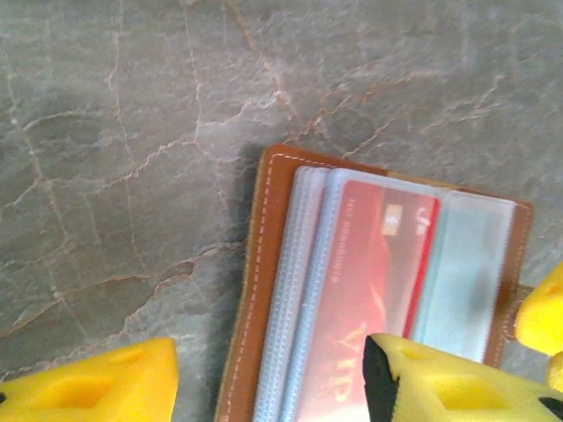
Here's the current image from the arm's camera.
- What's the 3D distance the table at column 101, row 170 to the red card at column 379, row 279 in centimeters? Tell me briefly.
- Roughly 9.7 centimeters in a straight line.
- How distant is the spot at column 295, row 248 from the card holder at column 268, row 239 in centimeters? Tell me briefly.
- Roughly 0.9 centimeters in a straight line.
- From the camera, how far is the card holder at column 268, row 239 in centimeters? Tell me briefly.
- 11.9 centimeters or so.
- Please tell me the depth of the table at column 101, row 170 as seen from the camera. Measure in centimeters. Answer in a sentence.
- I'd say 10.0 centimeters.
- The spot at column 198, row 243 is how far from the camera in centimeters? Tell me briefly.
- About 11.8 centimeters.
- How far from the camera would you say the red card at column 379, row 279 is in centimeters? Tell me briefly.
- Close to 13.9 centimeters.
- What's the camera's distance to the spot at column 293, row 219 in centimeters? Tell me briefly.
- Somewhere near 12.0 centimeters.
